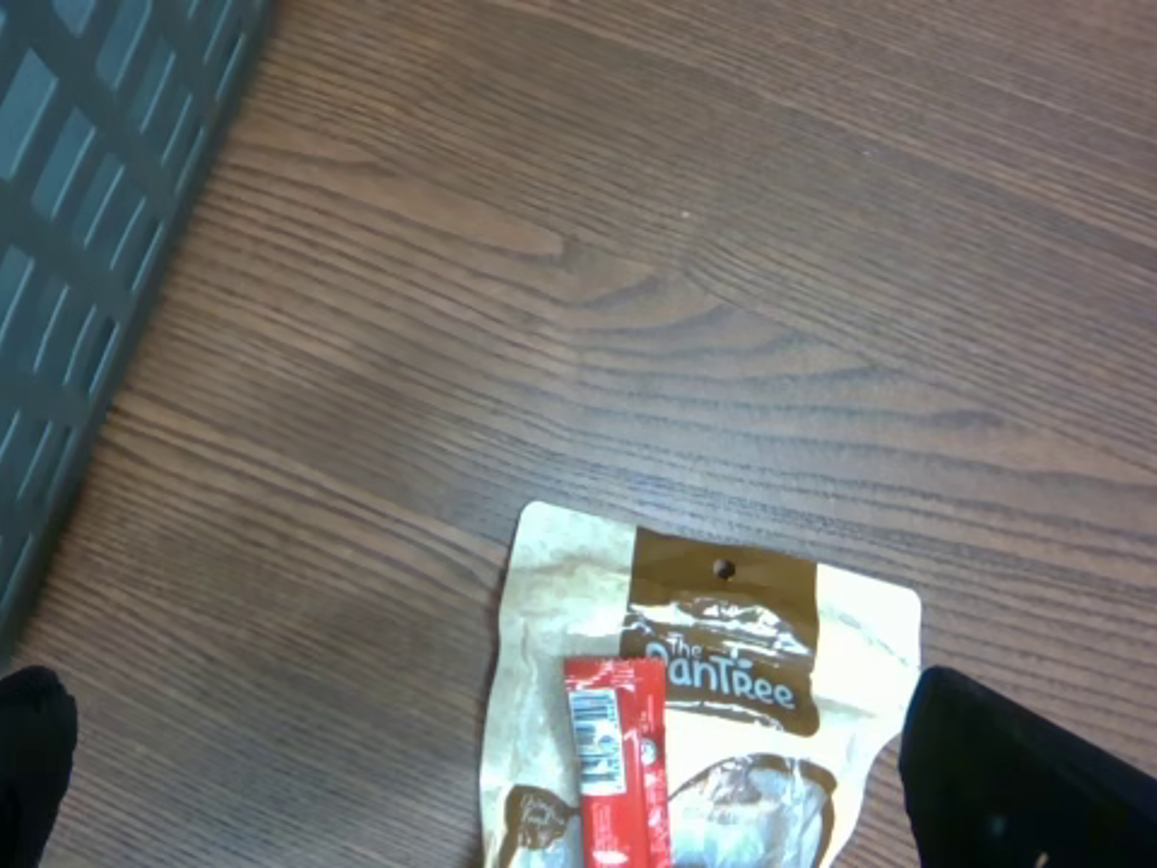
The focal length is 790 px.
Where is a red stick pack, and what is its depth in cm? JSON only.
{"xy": [613, 685], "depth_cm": 26.1}
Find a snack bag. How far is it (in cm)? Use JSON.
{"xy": [779, 637], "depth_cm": 27.7}
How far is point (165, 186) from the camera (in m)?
0.264
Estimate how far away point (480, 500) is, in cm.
29.7
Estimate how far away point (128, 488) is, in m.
0.294
